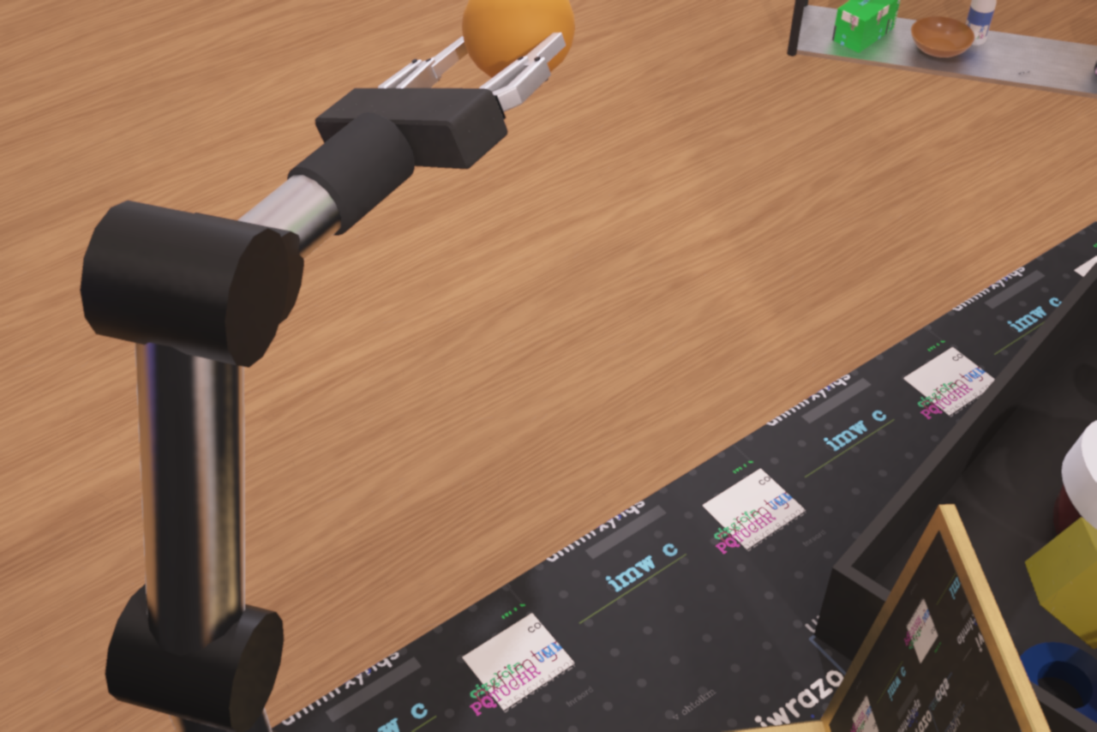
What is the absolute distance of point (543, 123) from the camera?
102.61 inches

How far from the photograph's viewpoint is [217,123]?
260.2cm

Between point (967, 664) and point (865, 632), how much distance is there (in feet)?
0.612

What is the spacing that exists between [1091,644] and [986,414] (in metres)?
0.171

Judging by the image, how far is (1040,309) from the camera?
1037 mm

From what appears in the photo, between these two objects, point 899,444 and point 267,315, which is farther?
point 899,444

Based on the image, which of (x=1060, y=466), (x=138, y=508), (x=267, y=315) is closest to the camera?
(x=267, y=315)

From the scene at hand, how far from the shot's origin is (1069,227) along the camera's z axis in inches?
94.39

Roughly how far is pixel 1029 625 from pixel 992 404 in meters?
0.145

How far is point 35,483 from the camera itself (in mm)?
1998

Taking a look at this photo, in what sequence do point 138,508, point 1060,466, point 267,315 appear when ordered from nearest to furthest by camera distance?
point 267,315 < point 1060,466 < point 138,508

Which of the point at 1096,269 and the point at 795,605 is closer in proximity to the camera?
the point at 795,605

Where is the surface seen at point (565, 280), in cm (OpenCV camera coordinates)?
(2.9, -14.8, 230.0)

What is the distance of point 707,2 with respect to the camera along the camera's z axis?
290.3 centimetres

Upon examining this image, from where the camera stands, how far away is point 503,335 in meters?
2.210

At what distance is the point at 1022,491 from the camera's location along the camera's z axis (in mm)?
911

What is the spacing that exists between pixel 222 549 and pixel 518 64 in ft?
1.433

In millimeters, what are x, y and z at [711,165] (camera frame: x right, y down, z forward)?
(309, -381, 2518)

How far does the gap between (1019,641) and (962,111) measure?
199.6cm

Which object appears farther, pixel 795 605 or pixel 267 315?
pixel 795 605

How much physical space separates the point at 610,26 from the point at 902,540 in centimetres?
214.2

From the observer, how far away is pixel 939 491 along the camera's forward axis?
88.7 cm

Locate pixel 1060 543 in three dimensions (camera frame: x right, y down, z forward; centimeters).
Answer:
(30.3, 10.5, 78.6)
